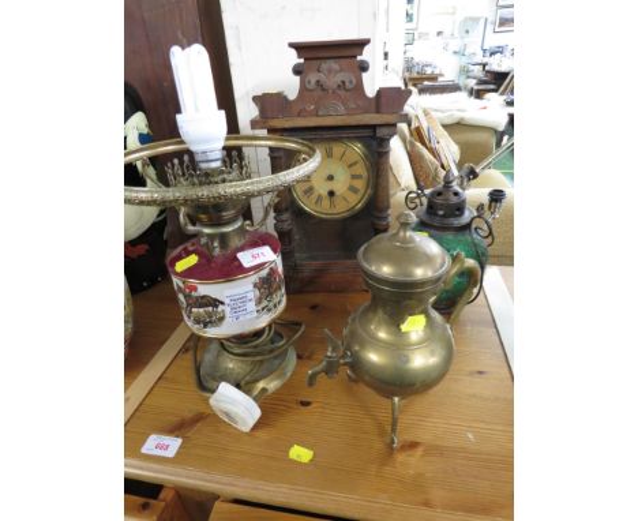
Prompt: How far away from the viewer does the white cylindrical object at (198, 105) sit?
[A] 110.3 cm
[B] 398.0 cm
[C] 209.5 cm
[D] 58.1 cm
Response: D

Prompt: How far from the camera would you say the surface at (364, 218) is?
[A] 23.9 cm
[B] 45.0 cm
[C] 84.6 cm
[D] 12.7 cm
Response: C

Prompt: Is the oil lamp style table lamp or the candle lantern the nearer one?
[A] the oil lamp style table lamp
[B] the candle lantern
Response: A

